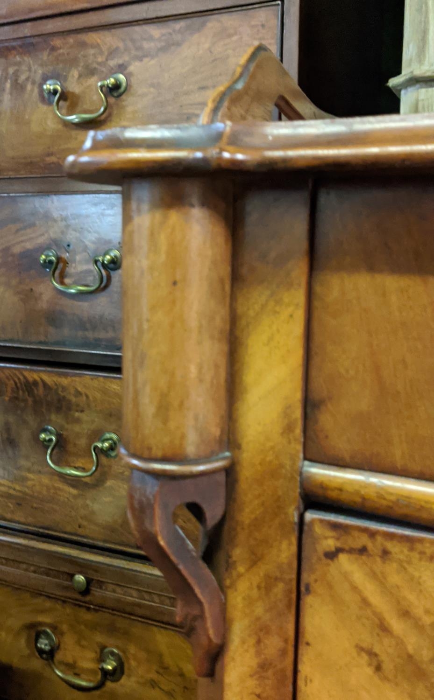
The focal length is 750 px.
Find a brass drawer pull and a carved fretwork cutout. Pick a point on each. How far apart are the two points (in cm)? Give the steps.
Brass drawer pull: at (85, 686), depth ≈ 72.1 cm
Carved fretwork cutout: at (183, 554), depth ≈ 39.8 cm
Gap in the image plane ≈ 24.0 cm
Depth gap = 72.1 - 39.8 = 32.3 cm
Straight-line distance = √(gap in the image plane² + depth gap²) = √(24.0² + 32.3²) = 40.2 cm
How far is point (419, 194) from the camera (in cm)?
36.2
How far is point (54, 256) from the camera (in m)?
0.663
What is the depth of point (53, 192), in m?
0.670
